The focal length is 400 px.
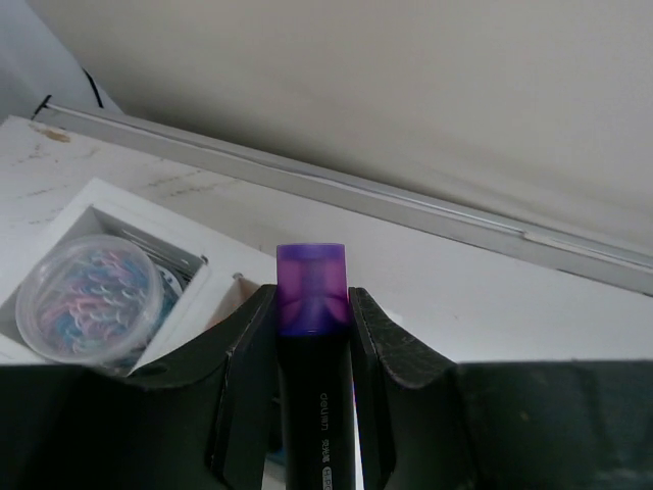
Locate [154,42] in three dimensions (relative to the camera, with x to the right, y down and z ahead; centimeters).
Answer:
(-15.3, -18.3, 34.7)

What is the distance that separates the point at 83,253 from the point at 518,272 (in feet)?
1.083

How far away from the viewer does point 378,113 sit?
0.319 m

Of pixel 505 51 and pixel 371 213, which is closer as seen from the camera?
pixel 505 51

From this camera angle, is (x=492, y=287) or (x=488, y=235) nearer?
(x=492, y=287)

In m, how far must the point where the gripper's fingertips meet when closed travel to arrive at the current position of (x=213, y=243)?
0.085

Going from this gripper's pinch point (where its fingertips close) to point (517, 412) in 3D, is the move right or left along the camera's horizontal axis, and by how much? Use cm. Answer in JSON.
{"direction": "right", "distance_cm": 2.1}

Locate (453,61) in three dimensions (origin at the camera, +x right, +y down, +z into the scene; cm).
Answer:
(7.8, -11.9, 25.0)

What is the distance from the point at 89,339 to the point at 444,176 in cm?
30.1

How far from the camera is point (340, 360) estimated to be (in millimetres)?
123

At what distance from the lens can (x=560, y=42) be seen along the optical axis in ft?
0.710

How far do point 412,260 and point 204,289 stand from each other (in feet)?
0.678

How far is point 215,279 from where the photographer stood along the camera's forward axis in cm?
20.0

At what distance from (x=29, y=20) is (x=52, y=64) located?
62 mm

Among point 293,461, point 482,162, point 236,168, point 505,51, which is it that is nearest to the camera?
point 293,461

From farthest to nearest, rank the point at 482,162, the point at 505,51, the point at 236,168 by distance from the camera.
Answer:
the point at 236,168 → the point at 482,162 → the point at 505,51

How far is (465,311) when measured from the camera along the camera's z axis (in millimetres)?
335

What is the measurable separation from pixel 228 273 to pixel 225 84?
0.230m

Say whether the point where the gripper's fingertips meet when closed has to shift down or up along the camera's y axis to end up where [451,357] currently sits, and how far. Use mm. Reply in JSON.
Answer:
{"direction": "down", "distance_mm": 69}

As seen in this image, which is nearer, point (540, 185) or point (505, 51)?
point (505, 51)

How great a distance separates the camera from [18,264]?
198 millimetres

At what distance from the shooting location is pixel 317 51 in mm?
284

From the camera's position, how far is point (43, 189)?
36.5cm

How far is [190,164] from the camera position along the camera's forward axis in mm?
397

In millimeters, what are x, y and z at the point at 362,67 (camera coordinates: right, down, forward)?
(24, -130, 282)

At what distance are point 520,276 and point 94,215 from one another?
13.00 inches

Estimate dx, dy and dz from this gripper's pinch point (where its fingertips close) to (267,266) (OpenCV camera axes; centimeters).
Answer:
(-2.6, -0.8, 5.6)
